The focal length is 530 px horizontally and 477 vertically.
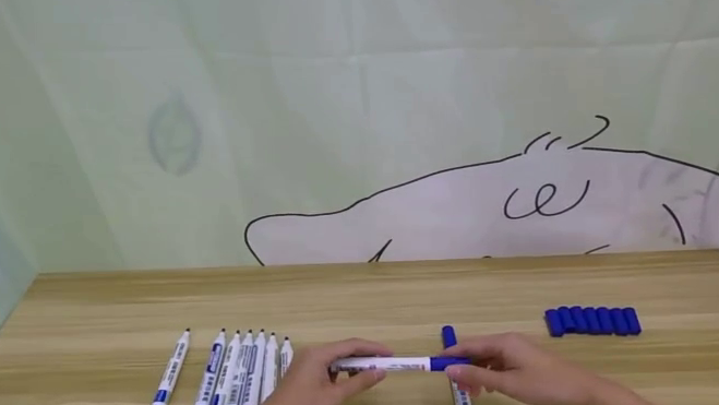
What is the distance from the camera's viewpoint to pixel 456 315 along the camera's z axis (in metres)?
0.671

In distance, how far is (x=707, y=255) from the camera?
764mm

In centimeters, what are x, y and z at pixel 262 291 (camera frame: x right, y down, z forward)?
(-13.2, 13.4, 71.3)

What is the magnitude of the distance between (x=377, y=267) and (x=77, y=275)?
42.2 cm

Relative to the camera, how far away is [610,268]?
2.429ft

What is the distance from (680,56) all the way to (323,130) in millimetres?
409

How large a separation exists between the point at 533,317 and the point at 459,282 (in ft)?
0.356

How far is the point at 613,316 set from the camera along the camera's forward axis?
65.5cm

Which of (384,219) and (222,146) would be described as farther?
(384,219)

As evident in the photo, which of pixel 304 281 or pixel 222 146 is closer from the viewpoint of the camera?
pixel 222 146

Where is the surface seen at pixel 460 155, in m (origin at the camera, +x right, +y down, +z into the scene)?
(0.125, -0.063, 0.672)

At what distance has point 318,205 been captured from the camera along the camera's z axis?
700mm

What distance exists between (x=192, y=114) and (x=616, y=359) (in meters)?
0.583

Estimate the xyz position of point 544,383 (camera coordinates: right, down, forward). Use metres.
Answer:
(0.158, 0.172, 0.448)

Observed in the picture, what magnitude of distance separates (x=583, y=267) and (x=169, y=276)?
1.902 feet

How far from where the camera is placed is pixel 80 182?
26.68 inches

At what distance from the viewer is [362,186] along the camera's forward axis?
0.687 meters

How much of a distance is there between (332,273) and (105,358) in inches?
12.20

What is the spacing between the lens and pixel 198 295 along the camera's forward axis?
70.1cm

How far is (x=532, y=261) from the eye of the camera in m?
0.761

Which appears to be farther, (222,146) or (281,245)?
(281,245)
